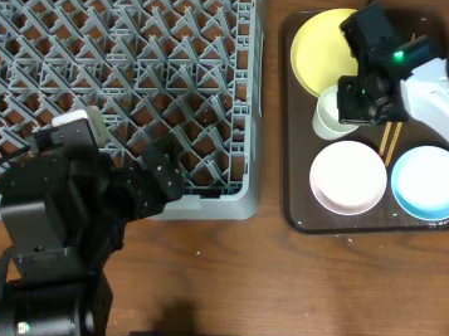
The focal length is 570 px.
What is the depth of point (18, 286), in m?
0.484
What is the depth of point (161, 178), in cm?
59.7
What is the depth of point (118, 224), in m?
0.559
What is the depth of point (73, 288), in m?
0.456
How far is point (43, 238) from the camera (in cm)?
45.9
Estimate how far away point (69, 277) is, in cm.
48.5
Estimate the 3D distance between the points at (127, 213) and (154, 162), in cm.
5.7
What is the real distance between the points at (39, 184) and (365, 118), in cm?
46.5
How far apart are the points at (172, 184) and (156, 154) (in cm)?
3.7
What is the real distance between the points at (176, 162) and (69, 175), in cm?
17.2
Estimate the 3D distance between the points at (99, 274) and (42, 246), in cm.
5.2
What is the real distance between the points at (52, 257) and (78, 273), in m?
0.027
